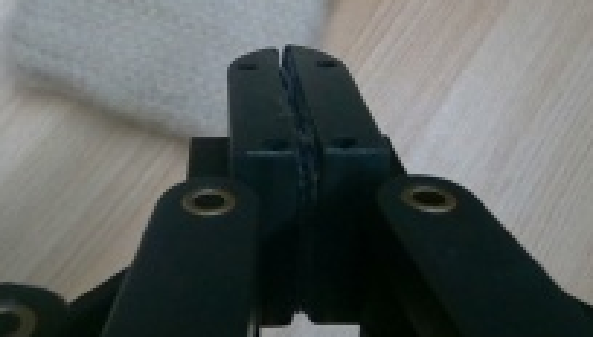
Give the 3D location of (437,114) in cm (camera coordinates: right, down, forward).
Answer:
(4.2, -1.7, 19.6)

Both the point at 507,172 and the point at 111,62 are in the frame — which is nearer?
the point at 111,62

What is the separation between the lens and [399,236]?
7.3cm

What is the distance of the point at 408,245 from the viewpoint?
0.234 ft

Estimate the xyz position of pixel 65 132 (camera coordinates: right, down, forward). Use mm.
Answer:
(-61, -10, 161)

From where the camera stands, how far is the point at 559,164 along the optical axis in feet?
0.679

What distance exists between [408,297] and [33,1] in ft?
0.434

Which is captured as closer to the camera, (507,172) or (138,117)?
(138,117)

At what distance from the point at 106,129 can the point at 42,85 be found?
2.1cm

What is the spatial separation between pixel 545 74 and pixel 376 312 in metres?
0.151

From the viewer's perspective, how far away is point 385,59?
194 millimetres

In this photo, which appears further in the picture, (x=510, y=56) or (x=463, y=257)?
(x=510, y=56)

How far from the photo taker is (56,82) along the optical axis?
16.0 cm

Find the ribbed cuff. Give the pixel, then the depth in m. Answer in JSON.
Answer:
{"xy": [184, 13], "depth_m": 0.159}

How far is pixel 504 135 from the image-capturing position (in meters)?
0.203

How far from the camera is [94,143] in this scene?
0.163 metres

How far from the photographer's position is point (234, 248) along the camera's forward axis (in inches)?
2.77
